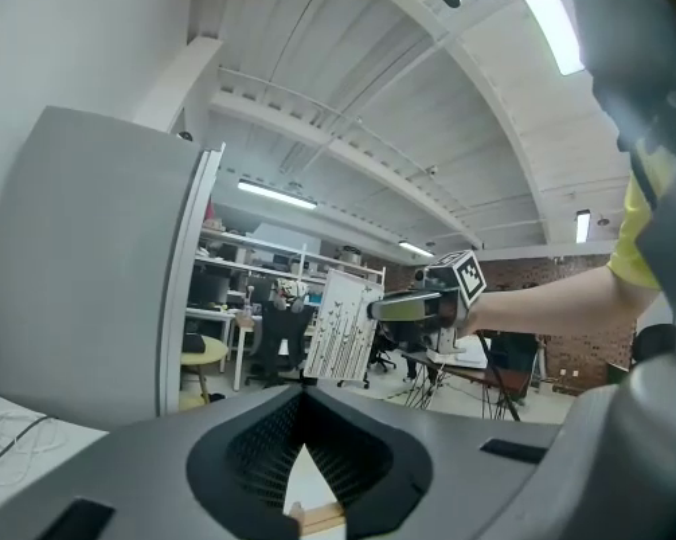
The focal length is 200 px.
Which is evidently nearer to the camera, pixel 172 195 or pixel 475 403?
pixel 172 195

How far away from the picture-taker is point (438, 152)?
2.136 meters

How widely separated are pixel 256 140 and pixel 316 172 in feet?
3.211

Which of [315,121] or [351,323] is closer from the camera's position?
[351,323]

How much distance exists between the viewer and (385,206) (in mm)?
3650

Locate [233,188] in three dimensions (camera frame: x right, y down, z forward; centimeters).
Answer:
(-183.3, -149.0, 320.9)

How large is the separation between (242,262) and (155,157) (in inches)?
117.76

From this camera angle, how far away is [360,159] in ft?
7.442

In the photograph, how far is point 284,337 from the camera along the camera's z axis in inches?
72.67

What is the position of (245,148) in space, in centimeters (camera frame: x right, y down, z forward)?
(-120.2, -167.4, 234.9)

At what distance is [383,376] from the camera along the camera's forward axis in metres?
3.139

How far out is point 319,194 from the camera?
137.32 inches

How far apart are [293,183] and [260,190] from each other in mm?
497

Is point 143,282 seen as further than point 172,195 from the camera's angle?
No

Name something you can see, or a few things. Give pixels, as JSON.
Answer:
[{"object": "tan strip", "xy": [321, 519]}]

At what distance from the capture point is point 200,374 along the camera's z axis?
971 mm

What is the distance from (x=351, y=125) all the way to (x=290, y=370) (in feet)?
8.608

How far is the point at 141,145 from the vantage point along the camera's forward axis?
12.47 inches
